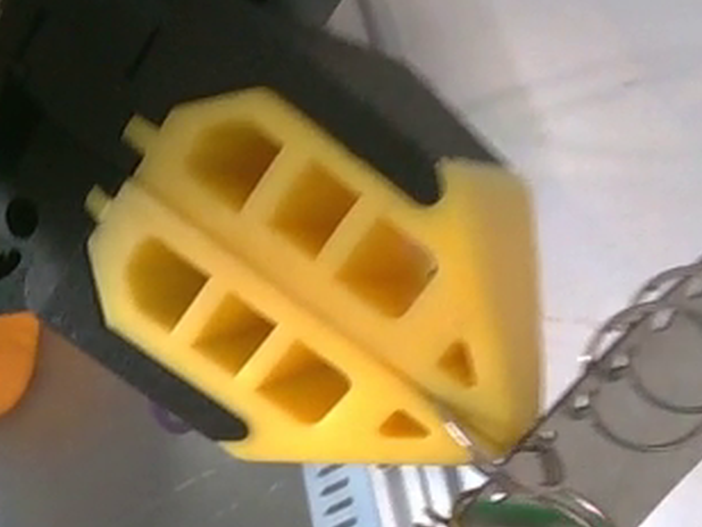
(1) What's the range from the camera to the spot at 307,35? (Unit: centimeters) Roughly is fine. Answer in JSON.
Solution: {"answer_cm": 12}
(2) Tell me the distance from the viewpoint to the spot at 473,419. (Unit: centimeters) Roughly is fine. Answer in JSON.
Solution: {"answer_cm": 12}
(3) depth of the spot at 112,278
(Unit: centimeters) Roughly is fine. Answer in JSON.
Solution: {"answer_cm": 12}
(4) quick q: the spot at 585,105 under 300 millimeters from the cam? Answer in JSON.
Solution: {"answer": false}
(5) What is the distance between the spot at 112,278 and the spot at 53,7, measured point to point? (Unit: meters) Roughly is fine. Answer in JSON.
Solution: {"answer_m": 0.03}
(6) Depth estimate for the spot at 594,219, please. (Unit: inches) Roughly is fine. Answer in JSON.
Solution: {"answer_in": 17}
